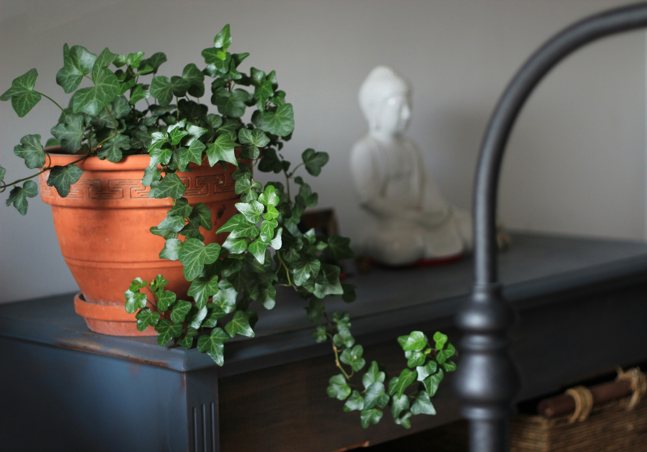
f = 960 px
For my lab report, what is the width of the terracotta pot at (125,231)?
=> 170 mm
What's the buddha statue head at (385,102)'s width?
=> 59 mm
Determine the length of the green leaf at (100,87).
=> 51 mm
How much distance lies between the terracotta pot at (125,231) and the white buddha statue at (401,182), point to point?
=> 453 mm
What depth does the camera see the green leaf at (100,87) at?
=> 744 mm
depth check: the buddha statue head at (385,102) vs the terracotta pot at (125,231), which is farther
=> the buddha statue head
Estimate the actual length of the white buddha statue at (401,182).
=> 228 mm
